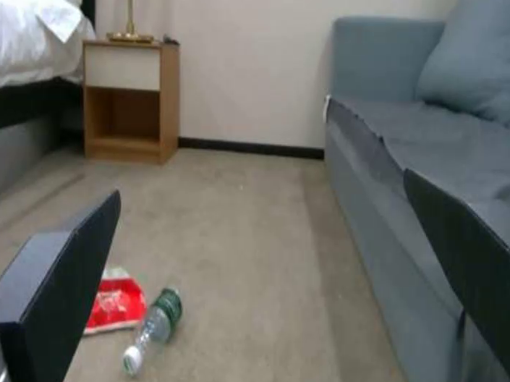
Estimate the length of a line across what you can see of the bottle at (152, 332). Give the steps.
Actual size ≈ 6.2 cm
Edges: (140, 326), (168, 341)
Size in pixels = sqrt((168 - 140)^2 + (341 - 326)^2) = 32 px
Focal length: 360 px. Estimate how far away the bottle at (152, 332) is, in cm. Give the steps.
Distance from the camera = focal length * actual size / size in pixels = 360 * 6.2 / 32 = 69.8 cm
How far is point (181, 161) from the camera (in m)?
1.82
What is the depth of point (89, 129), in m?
1.76
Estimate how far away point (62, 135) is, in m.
2.04
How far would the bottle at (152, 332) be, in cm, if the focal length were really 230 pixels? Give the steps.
Distance from the camera = focal length * actual size / size in pixels = 230 * 6.2 / 32 = 44.6 cm
